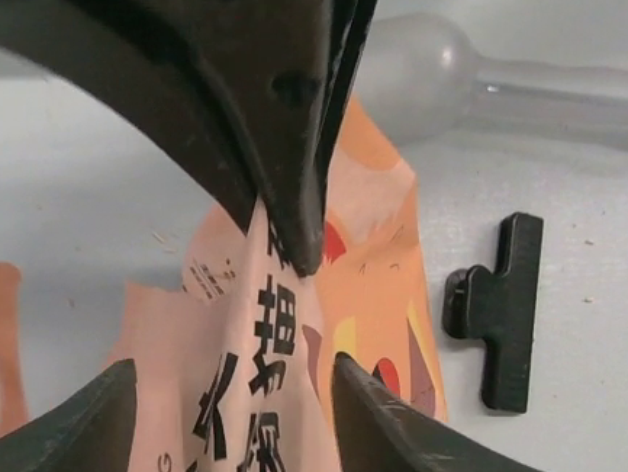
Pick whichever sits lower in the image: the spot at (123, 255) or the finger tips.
the finger tips

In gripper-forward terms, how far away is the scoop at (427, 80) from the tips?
approx. 185mm

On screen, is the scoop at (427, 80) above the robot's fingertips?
yes

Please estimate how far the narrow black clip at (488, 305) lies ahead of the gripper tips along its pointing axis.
approx. 90mm

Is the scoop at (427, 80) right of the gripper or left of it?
right

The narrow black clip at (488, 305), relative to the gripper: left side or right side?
right

